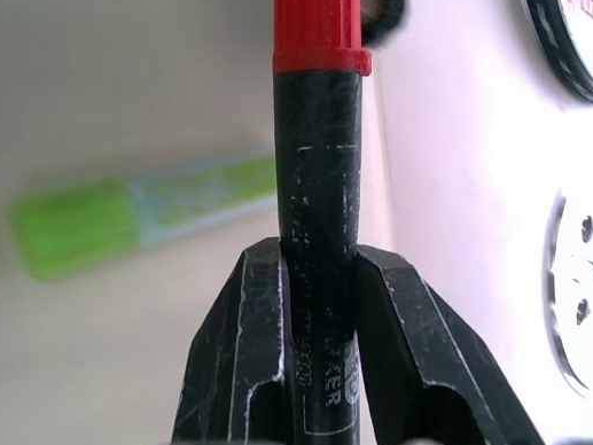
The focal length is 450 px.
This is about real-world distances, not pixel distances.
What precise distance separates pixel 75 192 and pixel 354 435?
103mm

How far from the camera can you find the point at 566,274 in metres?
0.319

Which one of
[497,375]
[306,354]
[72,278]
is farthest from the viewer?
[72,278]

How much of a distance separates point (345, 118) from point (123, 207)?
3.46 inches

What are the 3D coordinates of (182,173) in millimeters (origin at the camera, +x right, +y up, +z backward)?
(-39, 17, -153)

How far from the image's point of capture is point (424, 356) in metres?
0.063

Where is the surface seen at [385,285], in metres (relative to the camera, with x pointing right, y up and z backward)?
(0.015, -0.011, -0.078)

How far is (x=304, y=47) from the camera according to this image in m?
0.080

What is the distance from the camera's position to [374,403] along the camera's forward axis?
7.8 centimetres

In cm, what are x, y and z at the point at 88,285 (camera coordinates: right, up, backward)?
(-6.4, -1.9, -13.7)

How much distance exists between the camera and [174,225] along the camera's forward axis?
0.496 ft

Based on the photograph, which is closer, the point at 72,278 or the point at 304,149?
the point at 304,149

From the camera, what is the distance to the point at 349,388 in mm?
97

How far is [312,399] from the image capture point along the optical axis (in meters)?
0.095

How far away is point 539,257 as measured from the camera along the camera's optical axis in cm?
30.3

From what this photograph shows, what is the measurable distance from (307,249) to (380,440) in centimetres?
3.5

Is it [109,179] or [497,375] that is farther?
[109,179]

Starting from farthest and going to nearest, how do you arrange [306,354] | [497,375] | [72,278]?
[72,278], [306,354], [497,375]

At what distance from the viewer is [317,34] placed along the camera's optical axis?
0.079 metres

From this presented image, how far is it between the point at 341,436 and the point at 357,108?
0.225 feet

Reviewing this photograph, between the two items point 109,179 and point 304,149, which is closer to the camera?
point 304,149

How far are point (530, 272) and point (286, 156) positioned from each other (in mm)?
263
